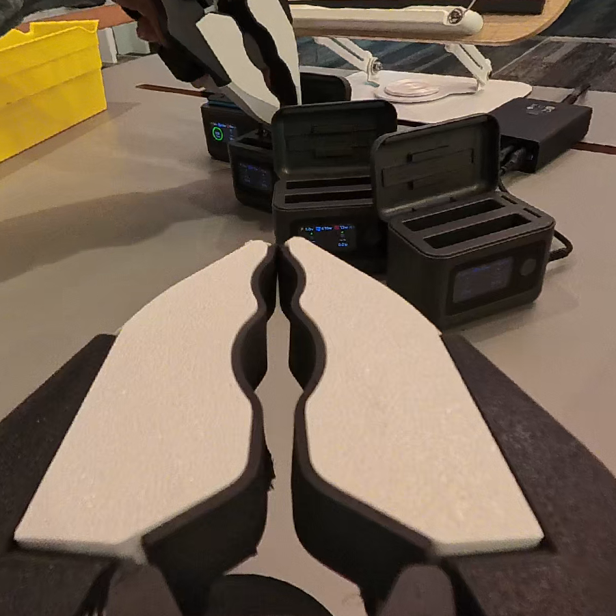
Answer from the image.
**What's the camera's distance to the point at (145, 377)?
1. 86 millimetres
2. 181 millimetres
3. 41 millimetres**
1

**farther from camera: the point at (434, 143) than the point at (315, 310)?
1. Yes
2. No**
1

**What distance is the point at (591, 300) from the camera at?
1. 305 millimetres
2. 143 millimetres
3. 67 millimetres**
1

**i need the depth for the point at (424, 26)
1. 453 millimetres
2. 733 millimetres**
1

